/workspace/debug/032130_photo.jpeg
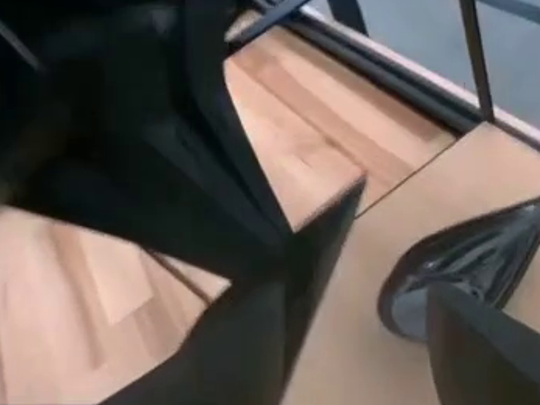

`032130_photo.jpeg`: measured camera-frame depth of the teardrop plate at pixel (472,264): 22.9cm
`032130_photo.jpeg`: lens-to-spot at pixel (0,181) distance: 11.4cm
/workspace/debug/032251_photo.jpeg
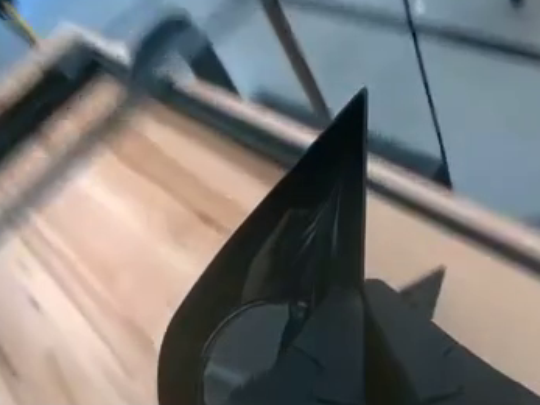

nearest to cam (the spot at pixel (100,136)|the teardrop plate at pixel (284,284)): the teardrop plate at pixel (284,284)
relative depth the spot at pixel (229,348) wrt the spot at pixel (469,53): -143.0cm
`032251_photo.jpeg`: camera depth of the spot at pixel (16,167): 55.6cm
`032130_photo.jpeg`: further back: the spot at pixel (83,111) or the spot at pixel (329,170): the spot at pixel (329,170)
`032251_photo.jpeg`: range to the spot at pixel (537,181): 121.6cm
